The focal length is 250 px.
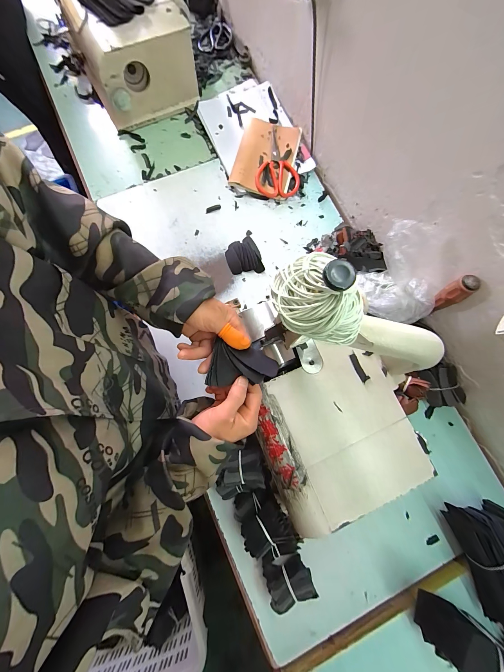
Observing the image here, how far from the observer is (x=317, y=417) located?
1.221ft

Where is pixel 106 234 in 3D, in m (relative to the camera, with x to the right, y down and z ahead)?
(-0.172, -0.121, 0.294)

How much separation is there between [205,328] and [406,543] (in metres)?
0.545

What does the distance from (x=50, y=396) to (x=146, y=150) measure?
2.244 ft

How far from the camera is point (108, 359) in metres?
0.278

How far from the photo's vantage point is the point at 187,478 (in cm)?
28.2

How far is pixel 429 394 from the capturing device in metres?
0.502

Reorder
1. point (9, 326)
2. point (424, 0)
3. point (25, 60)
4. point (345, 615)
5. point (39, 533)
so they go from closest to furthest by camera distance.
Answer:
point (39, 533), point (9, 326), point (424, 0), point (345, 615), point (25, 60)

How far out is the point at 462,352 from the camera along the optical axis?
18.64 inches

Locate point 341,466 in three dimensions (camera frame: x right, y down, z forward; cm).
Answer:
(12.8, 18.6, 35.6)

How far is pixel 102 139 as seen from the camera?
2.080 feet

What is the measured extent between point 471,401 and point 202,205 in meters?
0.714

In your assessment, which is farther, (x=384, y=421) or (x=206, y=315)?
(x=384, y=421)

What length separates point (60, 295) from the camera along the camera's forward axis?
0.246 meters

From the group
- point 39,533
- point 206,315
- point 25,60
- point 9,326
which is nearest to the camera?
point 39,533

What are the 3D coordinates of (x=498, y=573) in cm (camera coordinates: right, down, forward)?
(39.9, 38.4, 40.3)

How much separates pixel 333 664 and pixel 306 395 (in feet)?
1.564

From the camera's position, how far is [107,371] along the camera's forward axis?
276mm

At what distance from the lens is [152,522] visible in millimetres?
272

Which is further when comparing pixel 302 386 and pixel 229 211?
pixel 229 211

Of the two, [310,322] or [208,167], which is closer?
[310,322]

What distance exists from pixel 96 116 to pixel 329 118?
590mm

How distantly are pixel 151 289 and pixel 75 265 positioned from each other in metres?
0.091
